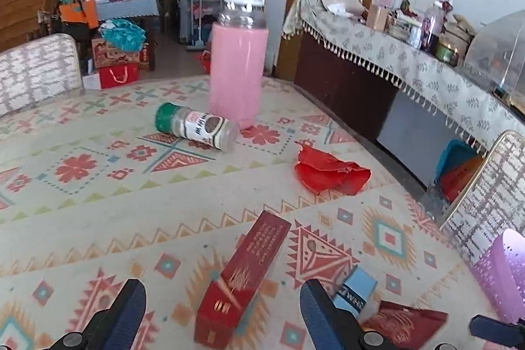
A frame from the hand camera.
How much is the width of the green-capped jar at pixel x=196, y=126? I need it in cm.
3.7
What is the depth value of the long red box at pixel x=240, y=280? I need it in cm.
15.5
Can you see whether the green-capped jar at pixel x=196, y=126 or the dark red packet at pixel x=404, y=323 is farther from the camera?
green-capped jar
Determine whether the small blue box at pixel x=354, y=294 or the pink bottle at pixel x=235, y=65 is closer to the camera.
small blue box
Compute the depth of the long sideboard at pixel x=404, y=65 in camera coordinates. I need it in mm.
807
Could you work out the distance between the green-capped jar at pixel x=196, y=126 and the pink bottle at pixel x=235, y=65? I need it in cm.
9.0
